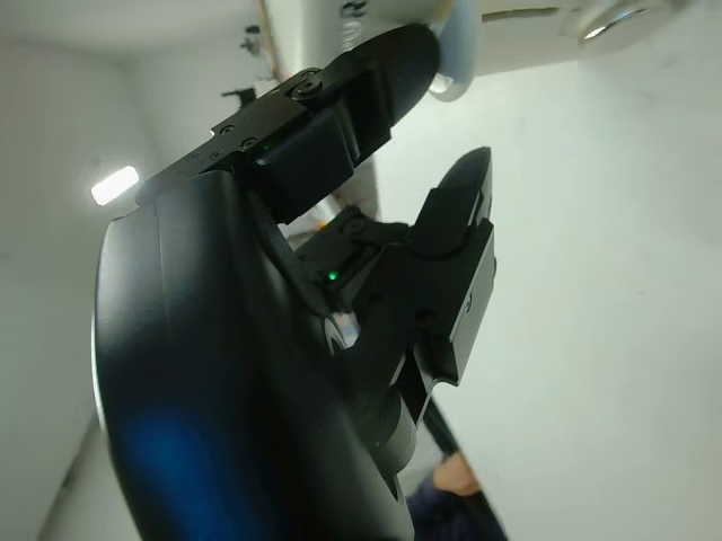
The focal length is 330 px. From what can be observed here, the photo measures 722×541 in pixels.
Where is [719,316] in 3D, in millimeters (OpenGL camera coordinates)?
(172, -26, -152)

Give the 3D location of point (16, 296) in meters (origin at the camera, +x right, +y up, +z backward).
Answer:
(-2.492, -0.262, -2.437)

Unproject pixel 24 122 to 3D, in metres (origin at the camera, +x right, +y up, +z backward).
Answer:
(-2.587, 1.102, -2.572)

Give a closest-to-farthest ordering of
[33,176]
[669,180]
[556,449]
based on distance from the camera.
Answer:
[669,180] < [556,449] < [33,176]

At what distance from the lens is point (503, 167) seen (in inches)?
11.20

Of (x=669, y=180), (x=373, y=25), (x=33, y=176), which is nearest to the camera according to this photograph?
(x=373, y=25)

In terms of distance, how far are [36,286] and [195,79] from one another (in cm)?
254.8

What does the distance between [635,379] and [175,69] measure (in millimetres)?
4594

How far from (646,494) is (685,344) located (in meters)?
0.13

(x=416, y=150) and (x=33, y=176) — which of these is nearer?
(x=416, y=150)

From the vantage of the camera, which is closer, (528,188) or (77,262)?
(528,188)

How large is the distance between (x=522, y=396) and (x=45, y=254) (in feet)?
11.40

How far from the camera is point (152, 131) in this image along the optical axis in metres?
3.82

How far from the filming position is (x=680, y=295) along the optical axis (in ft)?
0.55

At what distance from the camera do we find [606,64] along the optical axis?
174mm

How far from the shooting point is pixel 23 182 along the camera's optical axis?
8.329ft

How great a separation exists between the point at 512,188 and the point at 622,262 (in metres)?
0.11

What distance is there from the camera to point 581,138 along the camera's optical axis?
0.662 feet

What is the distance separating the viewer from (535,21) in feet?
0.39

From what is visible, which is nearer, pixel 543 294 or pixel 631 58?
pixel 631 58

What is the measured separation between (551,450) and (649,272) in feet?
0.81

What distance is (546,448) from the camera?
0.34 metres

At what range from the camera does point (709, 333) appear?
159 millimetres
